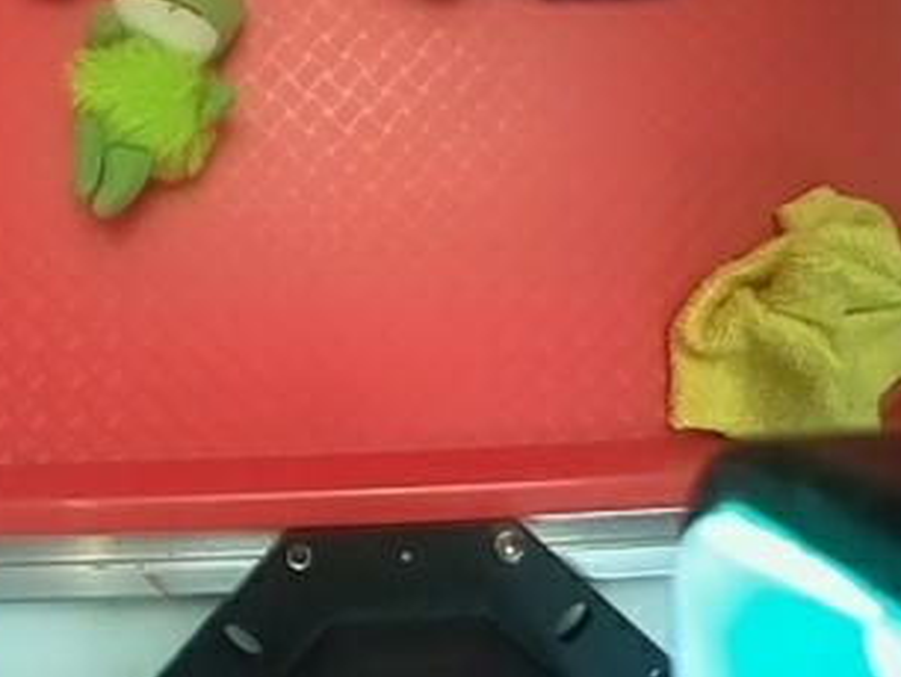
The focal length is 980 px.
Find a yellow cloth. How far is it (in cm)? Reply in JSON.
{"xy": [799, 338], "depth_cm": 28.6}
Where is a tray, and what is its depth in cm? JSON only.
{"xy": [397, 317], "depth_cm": 30.9}
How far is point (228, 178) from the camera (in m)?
0.31
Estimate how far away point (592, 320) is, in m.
0.31
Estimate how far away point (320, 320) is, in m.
0.31
